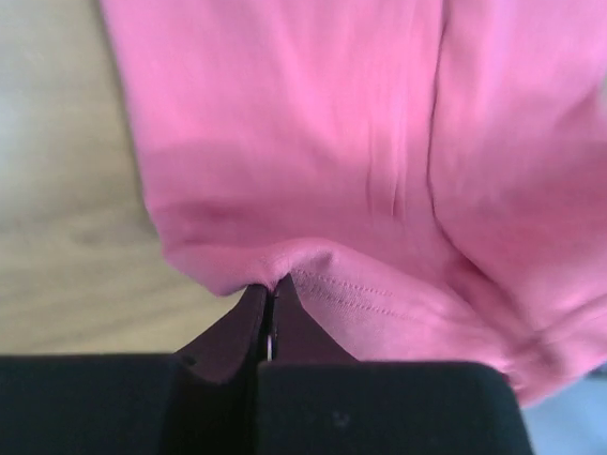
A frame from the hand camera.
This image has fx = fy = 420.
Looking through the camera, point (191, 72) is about 6.2 inches away.
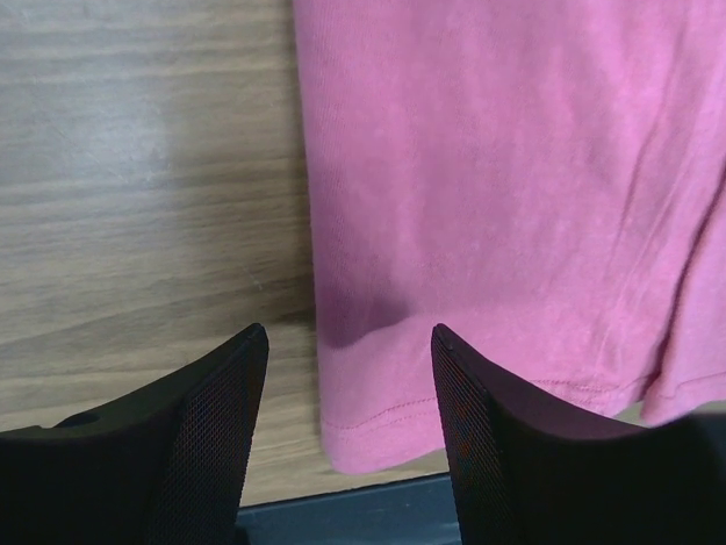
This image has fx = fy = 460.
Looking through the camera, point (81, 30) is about 4.0 inches away.
